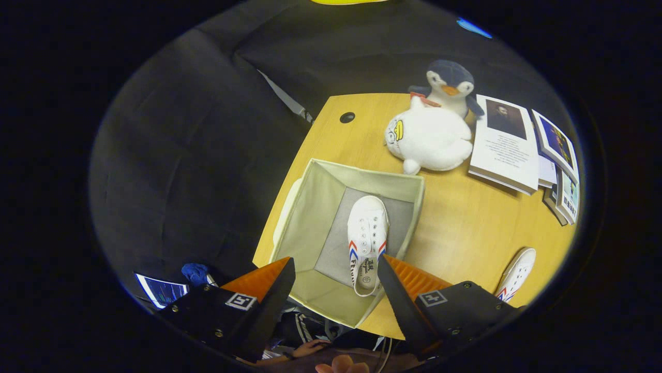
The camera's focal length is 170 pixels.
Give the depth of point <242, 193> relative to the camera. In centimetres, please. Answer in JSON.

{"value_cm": 83.4}

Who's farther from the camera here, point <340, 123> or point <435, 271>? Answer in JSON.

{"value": "point <340, 123>"}

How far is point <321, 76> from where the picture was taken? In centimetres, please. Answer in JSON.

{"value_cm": 55.7}

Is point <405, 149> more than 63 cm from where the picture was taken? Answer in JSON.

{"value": false}

